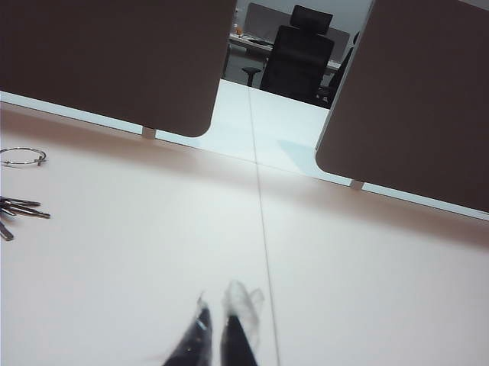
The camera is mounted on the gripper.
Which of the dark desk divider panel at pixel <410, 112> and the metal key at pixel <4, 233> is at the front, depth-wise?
the metal key

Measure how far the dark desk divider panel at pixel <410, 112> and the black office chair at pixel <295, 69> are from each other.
2.430 m

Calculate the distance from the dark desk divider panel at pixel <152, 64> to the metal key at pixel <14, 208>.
0.294 m

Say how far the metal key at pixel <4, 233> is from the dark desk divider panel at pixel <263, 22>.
4.016 m

